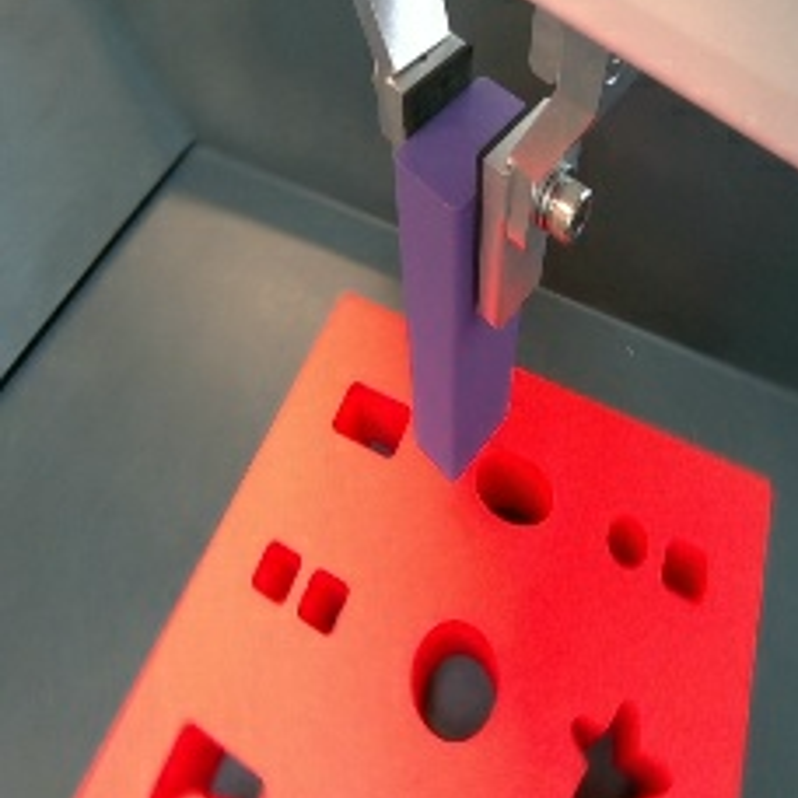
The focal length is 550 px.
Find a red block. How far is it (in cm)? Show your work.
Position in the image: (603, 568)
Edges: (208, 553), (738, 783)
Size in pixels = sqrt((738 - 208)^2 + (783 - 553)^2) = 578 px
True size ≈ 22.8 cm
Depth = focal length * true size / size in pixels = 550 * 22.8 / 578 = 21.7 cm
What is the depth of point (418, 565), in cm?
24.2
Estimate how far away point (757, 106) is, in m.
0.064
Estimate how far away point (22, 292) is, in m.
0.367
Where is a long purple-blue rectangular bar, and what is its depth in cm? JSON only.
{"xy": [463, 369], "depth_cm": 16.3}
